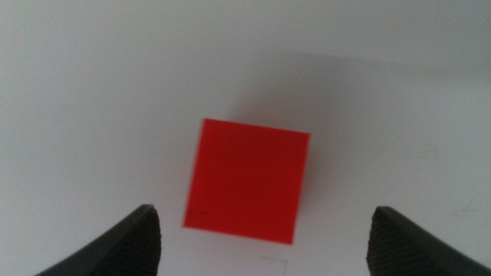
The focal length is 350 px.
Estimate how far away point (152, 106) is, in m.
0.212
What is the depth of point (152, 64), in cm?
21.5
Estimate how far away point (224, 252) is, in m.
0.202
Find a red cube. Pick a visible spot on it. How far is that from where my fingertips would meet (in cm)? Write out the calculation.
Where the fingertips would meet: at (261, 232), depth ≈ 11.9 cm
Red cube: at (246, 185), depth ≈ 16.1 cm
Ahead = object depth - fingertip depth = 16.1 - 11.9 = 4.2 cm
Right of the fingertips ≈ -0.4 cm
Down from the fingertips ≈ -1.1 cm
Distance = √(ahead² + right² + down²) = √(4.2² + (-0.4)² + (-1.1)²) = 4.4 cm
